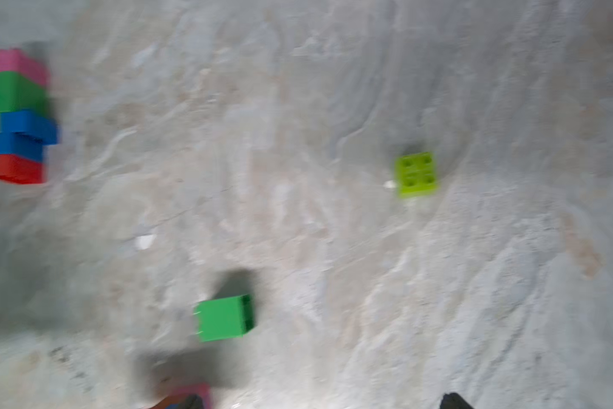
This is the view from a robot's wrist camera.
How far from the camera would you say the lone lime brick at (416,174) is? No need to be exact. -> The lone lime brick at (416,174) sits about 10 in away.
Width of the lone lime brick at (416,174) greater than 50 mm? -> nope
